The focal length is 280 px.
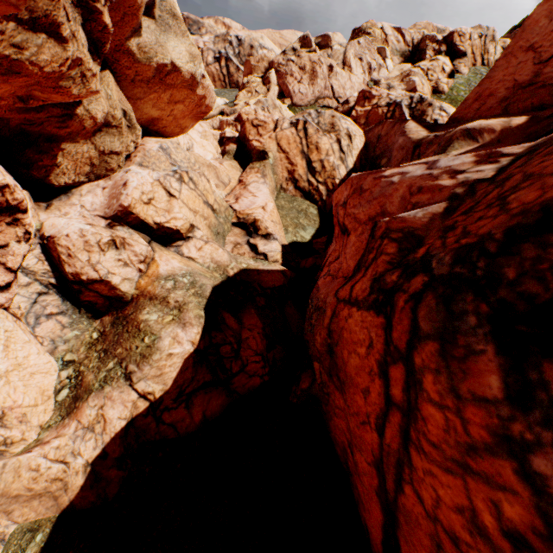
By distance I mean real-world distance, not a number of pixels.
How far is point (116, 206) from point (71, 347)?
21.2 ft

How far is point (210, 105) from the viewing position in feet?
58.0

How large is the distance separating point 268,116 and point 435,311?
27.0 meters

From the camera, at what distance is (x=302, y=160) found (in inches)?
974

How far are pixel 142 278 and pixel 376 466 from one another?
454 inches

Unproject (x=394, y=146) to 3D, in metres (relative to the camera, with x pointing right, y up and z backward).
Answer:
(9.47, 10.44, -22.20)

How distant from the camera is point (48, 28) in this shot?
26.9 feet

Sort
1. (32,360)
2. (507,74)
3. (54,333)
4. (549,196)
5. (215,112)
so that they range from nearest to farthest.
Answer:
(549,196) < (32,360) < (54,333) < (507,74) < (215,112)

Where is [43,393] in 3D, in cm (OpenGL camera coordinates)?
(-880, -443, -1045)

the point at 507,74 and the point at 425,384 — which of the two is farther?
the point at 507,74

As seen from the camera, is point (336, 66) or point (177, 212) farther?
point (336, 66)

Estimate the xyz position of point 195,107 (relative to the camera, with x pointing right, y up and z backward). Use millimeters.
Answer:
(-4958, 10367, -16969)

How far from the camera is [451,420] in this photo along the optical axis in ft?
14.1

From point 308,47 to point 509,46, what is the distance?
24.5 m

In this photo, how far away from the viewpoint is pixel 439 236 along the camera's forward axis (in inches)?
239

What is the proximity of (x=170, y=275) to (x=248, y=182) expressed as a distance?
13.2m

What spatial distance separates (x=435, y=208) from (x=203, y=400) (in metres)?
10.5

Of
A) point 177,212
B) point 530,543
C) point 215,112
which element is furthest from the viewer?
point 215,112

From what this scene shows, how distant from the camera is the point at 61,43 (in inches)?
340

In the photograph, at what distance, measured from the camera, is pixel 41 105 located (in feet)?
35.4

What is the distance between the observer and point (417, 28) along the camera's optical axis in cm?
5009

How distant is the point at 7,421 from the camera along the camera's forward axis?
358 inches

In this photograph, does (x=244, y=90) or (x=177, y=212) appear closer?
(x=177, y=212)
